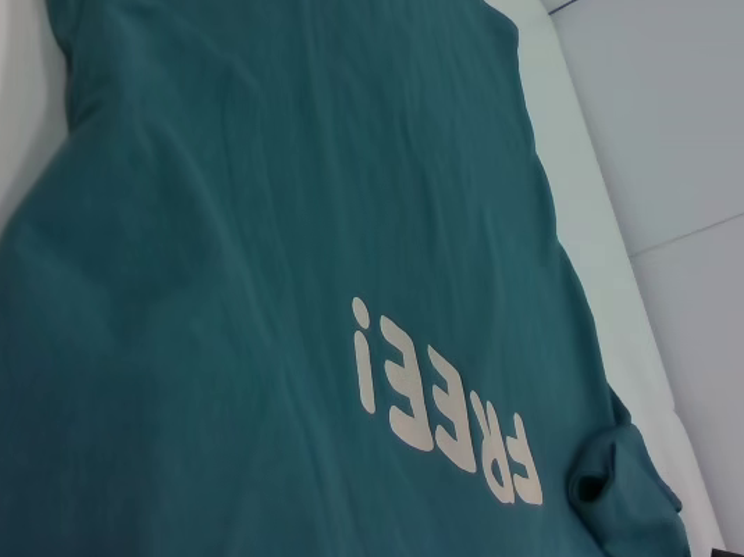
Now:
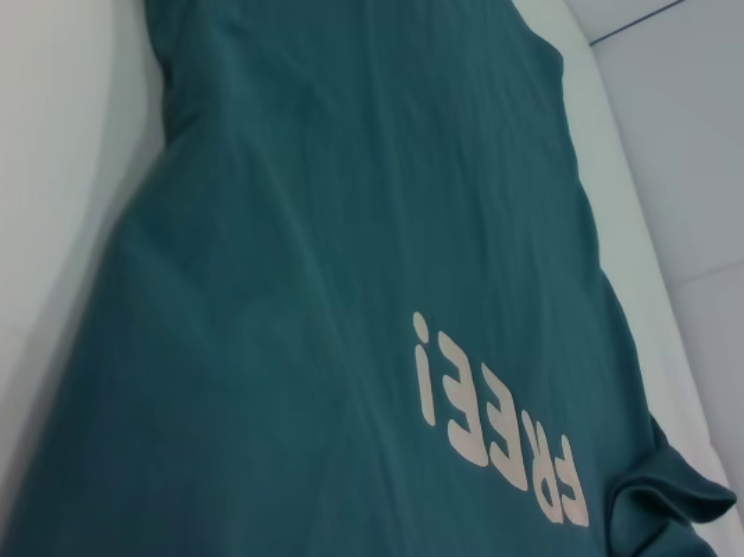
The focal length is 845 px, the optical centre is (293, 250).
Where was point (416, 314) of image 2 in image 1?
[355, 300]
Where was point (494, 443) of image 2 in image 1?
[440, 427]
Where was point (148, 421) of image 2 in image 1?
[36, 433]
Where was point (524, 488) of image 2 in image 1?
[473, 470]
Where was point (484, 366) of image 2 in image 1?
[430, 348]
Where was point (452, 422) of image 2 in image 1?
[394, 408]
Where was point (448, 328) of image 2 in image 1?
[391, 312]
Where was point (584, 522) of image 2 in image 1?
[538, 501]
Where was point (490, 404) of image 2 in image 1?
[436, 387]
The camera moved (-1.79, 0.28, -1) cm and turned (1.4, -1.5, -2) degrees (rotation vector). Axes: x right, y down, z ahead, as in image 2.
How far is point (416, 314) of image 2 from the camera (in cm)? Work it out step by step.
In image 1: (355, 300)
Lens distortion: small
Corrected for the turn = (355, 300) rotated by (-1.4, 1.5, 2) degrees = (375, 323)
Disparity in x = 375 - 416 = -41 px
Pixels from centre = 375 - 293 = 82 px
Depth = (focal length * move right - pixels from centre * move ahead) / disparity = (845 * (-1.79) - 82 * (-1)) / (-41) = (-1512.55 - (-82)) / (-41) = -1430.55 / (-41) = 34.9 cm
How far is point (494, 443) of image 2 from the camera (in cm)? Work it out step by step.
In image 1: (440, 427)
Lens distortion: small
Corrected for the turn = (440, 427) rotated by (-1.4, 1.5, 2) degrees = (457, 455)
Disparity in x = 457 - 494 = -37 px
Pixels from centre = 457 - 293 = 164 px
Depth = (focal length * move right - pixels from centre * move ahead) / disparity = (845 * (-1.79) - 164 * (-1)) / (-37) = (-1512.55 - (-164)) / (-37) = -1348.55 / (-37) = 36.4 cm
